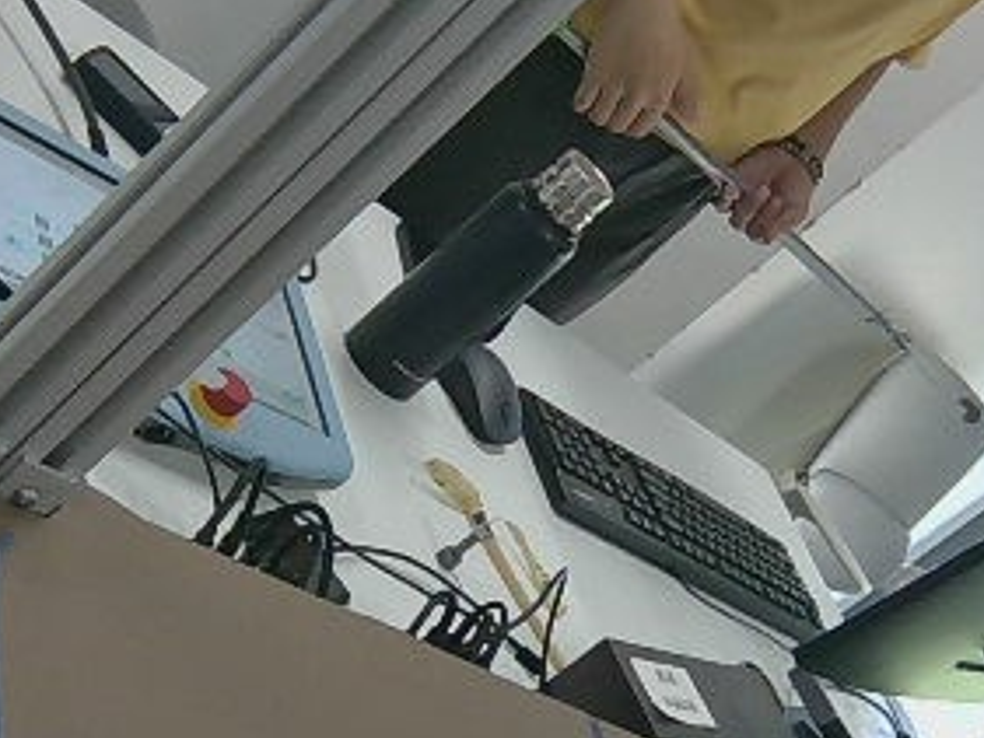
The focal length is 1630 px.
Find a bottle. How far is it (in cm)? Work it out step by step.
Position in the image: (453, 302)
Opposite edges: (368, 378), (597, 168)
Size in pixels = sqrt((597 - 368)**2 + (378 - 168)**2) = 311 px
Physical size ~ 23.1 cm
Depth = focal length * physical size / size in pixels = 1630 * 23.1 / 311 = 121.1 cm
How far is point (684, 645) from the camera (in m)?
1.38
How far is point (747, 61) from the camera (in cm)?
158.0
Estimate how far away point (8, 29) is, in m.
1.13
